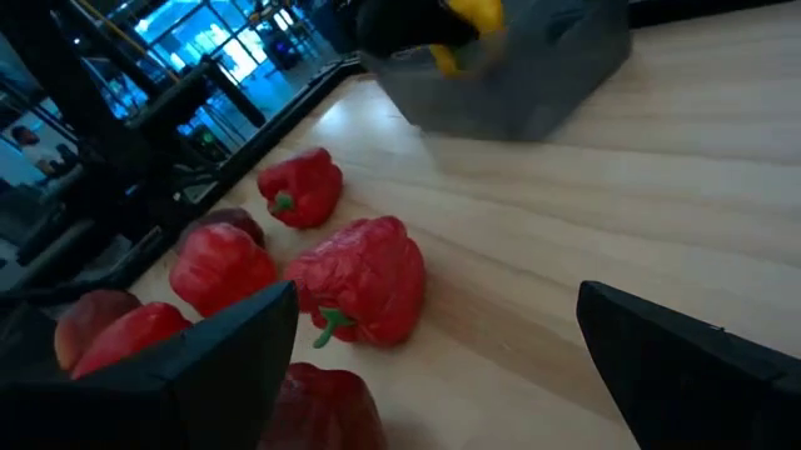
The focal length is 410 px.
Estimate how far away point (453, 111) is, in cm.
32.2
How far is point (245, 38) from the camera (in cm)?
430.5
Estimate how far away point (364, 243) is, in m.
0.21
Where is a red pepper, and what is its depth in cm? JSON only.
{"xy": [357, 281], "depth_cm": 20.4}
